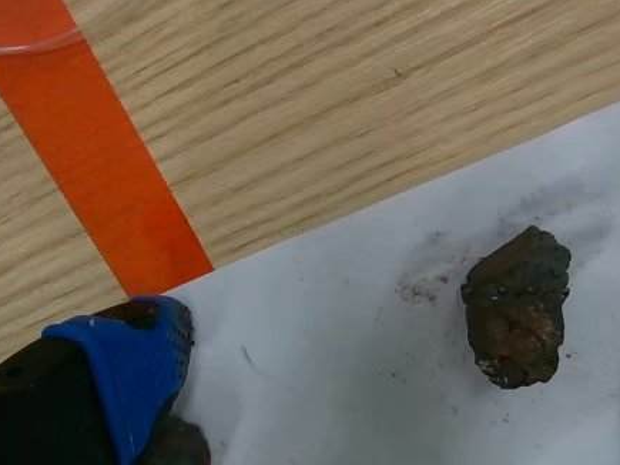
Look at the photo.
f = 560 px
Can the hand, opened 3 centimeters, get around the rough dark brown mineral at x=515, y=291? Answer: yes
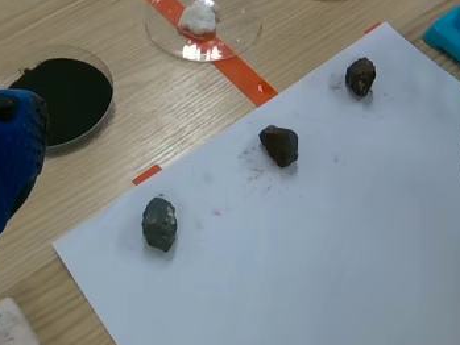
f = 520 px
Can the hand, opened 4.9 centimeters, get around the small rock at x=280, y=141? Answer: yes
